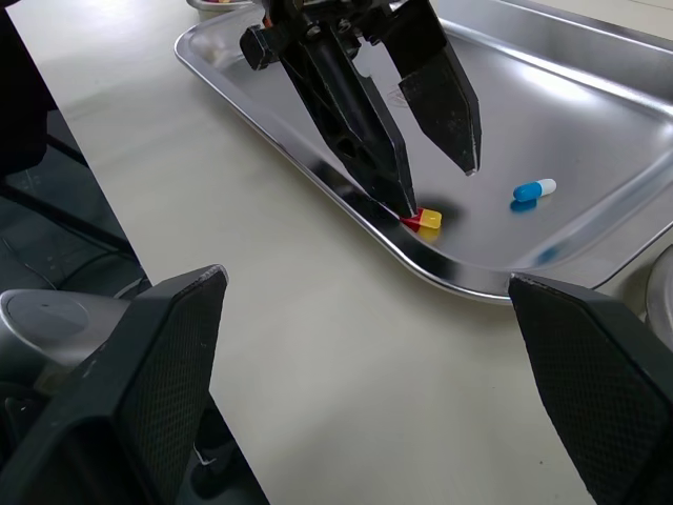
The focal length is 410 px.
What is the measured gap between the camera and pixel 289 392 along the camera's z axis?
14.2 cm

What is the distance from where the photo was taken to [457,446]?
125 mm

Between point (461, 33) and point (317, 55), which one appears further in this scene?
point (461, 33)

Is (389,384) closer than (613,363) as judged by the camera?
No

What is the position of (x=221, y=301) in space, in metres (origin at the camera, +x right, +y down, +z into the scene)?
(-0.029, 0.011, 0.102)

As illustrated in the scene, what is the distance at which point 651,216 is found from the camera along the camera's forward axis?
0.15m

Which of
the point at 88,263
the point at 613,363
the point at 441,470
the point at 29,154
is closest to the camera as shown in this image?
the point at 613,363

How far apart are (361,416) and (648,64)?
241 mm

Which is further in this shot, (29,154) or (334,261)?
(29,154)

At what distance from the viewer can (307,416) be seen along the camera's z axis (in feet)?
0.45

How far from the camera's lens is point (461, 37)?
0.986 ft

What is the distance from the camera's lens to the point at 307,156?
0.19 m

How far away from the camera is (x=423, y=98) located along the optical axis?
183 mm

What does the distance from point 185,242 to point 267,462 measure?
0.362 ft

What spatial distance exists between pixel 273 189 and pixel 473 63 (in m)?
0.17

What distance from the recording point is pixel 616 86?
23.5cm

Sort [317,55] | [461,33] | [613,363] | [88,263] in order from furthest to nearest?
1. [88,263]
2. [461,33]
3. [317,55]
4. [613,363]

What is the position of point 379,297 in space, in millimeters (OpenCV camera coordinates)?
(16, 17, 164)

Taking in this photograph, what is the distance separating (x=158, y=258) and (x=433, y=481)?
14.8 centimetres

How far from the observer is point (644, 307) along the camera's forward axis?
6.02 inches

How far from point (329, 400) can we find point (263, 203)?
0.11m

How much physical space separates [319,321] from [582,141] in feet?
0.55

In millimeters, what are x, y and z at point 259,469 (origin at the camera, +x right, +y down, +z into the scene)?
(-25, 67, 127)
